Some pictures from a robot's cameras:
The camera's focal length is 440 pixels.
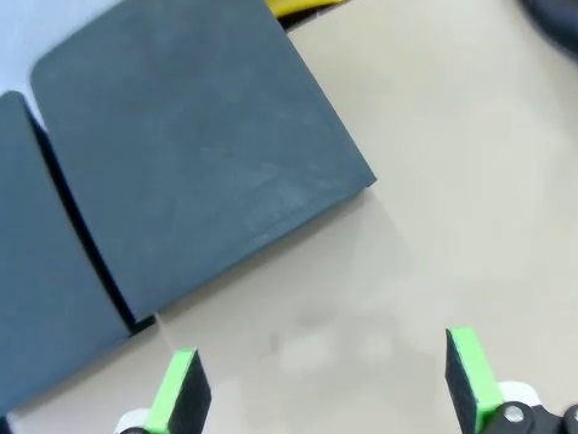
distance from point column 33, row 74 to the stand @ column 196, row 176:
187 mm
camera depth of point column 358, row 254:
373 mm
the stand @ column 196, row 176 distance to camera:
331 mm
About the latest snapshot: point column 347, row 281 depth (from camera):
368 mm
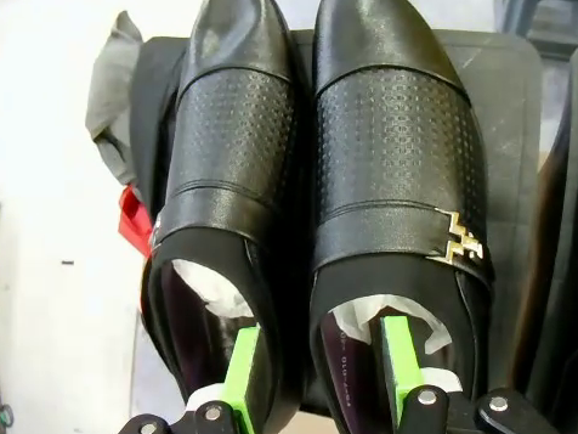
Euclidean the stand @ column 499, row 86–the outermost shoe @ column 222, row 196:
164 mm
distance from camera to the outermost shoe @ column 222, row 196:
205 mm
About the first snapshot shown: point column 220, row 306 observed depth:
380 mm
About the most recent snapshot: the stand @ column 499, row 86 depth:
224 mm
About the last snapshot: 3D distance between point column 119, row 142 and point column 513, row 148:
705 mm
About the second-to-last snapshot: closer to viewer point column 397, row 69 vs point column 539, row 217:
point column 539, row 217
